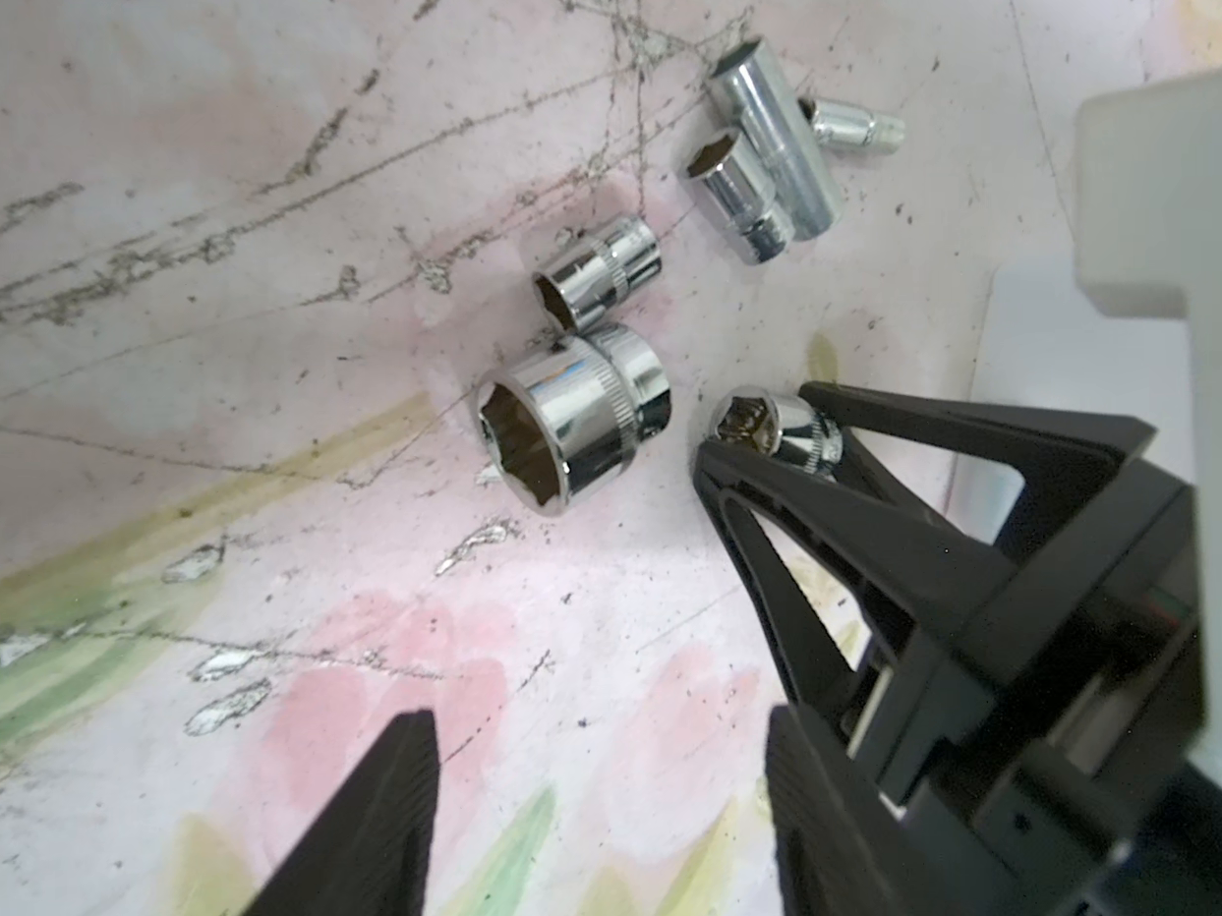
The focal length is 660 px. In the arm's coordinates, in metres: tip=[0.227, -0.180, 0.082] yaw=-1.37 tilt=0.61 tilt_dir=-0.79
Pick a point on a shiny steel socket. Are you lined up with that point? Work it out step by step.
Shiny steel socket: pixel (571, 407)
Where the gripper would land if lowered straight down: (453, 568)
Gap right in the picture: about 0.014 m
Gap up in the picture: about 0.040 m
Picture right, in the arm's axes = (cos(yaw), sin(yaw)) = (cos(-1.37), sin(-1.37)) = (0.199, -0.980)
Picture up, in the arm's axes = (-sin(yaw), cos(yaw)) = (0.980, 0.199)
Move = gap right * picture right + gap up * picture up = 0.014 * (0.199, -0.980) + 0.040 * (0.980, 0.199) = (0.042, -0.006) m
Goal = tip + move = (0.227, -0.180) + (0.042, -0.006) = (0.269, -0.186) m
Distance to move = sqrt(0.042^2 + (-0.006)^2) = 0.042 m
Lined up (within 0.02 m)? 0.042 >= 0.02, so no
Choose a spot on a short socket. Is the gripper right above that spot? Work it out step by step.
Short socket: pixel (762, 420)
Where the gripper would land if lowered straight down: (453, 568)
Gap right in the picture: about 0.086 m
Gap up in the picture: about 0.025 m
Picture right, in the arm's axes = (cos(yaw), sin(yaw)) = (cos(-1.37), sin(-1.37)) = (0.199, -0.980)
Picture up, in the arm's axes = (-sin(yaw), cos(yaw)) = (0.980, 0.199)
Move = gap right * picture right + gap up * picture up = 0.086 * (0.199, -0.980) + 0.025 * (0.980, 0.199) = (0.042, -0.079) m
Goal = tip + move = (0.227, -0.180) + (0.042, -0.079) = (0.269, -0.259) m
Distance to move = sqrt(0.042^2 + (-0.079)^2) = 0.089 m
Lined up (within 0.02 m)? 0.089 >= 0.02, so no
